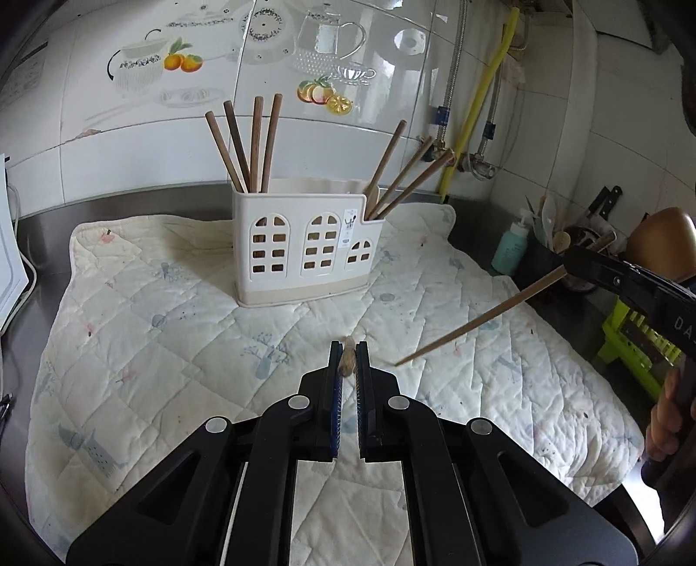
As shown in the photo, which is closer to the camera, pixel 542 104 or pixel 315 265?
pixel 315 265

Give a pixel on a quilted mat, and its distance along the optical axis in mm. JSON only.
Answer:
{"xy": [174, 326], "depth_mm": 256}

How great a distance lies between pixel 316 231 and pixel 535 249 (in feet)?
1.594

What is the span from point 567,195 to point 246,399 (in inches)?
34.67

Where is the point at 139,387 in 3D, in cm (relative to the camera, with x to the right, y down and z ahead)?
(-20.0, 10.0, 18.1)

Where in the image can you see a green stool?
(630, 344)

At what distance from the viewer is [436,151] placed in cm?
46.9

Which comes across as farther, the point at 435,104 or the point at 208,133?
the point at 435,104

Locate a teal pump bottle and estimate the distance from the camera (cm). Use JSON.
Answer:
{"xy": [509, 252], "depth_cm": 53.5}

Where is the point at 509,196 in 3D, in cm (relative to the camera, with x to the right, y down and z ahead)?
(42.4, -22.7, 60.1)

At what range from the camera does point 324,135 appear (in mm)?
410

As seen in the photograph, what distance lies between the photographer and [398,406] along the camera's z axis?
0.246ft

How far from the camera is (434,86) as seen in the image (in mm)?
419

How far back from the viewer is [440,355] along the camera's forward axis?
0.300 m

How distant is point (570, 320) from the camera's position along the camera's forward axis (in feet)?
1.432

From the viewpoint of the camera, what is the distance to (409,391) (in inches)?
9.86

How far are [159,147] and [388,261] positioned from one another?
0.441m

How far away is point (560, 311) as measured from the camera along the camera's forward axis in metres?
0.460

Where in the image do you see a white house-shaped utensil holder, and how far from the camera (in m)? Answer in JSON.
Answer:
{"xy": [305, 252], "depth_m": 0.308}

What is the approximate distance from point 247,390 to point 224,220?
0.941 ft

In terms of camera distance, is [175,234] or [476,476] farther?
[175,234]
